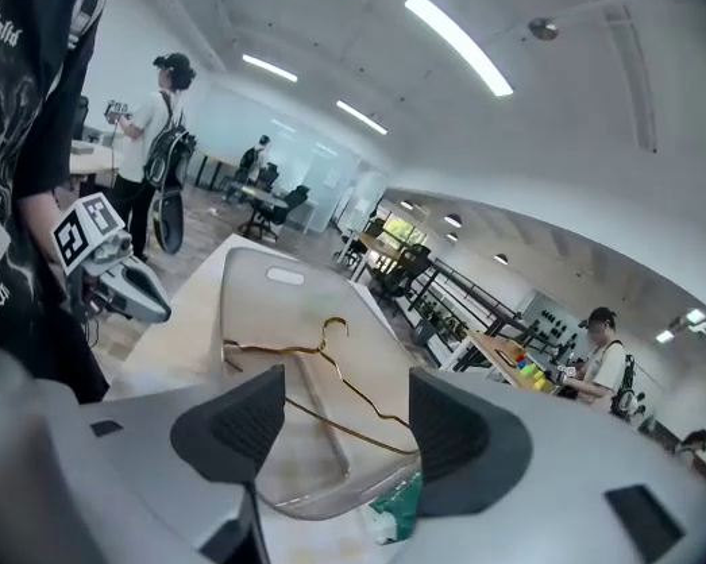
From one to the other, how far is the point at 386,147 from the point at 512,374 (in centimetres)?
588.7

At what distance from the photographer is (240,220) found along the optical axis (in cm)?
353.3

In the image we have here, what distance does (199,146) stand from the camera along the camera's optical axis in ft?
12.217

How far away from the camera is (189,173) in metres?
3.884

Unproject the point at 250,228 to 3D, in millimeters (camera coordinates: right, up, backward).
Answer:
(-1739, 891, -3150)

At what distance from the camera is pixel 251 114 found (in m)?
3.848

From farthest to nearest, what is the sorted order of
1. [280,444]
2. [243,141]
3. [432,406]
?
[243,141]
[280,444]
[432,406]

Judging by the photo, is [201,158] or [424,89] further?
[201,158]

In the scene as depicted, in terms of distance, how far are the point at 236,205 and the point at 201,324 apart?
481.3cm

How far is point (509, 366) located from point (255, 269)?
6.618ft

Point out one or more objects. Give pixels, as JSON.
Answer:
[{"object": "container", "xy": [261, 289]}, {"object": "hanger", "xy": [339, 385]}]

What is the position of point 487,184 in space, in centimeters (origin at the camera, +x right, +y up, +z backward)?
(226.8, 158.9, -284.8)

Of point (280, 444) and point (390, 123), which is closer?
point (280, 444)

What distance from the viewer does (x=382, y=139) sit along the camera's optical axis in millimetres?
4928

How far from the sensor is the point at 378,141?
16.191ft

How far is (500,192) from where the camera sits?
262.5cm

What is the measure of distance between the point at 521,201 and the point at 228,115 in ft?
21.133

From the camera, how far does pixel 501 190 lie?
2.603 meters
